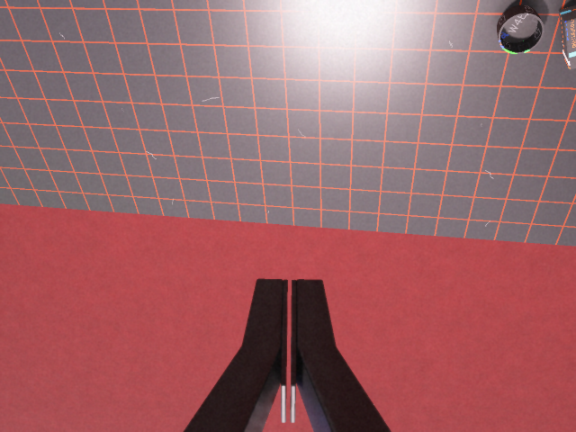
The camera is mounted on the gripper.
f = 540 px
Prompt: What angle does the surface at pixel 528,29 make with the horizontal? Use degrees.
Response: About 1°.

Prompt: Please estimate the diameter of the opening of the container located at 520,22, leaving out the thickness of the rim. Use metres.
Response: About 0.029 m.

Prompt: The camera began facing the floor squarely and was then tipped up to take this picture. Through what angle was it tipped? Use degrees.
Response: About 44°.

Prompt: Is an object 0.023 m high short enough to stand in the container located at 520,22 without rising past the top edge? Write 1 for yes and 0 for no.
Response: 0

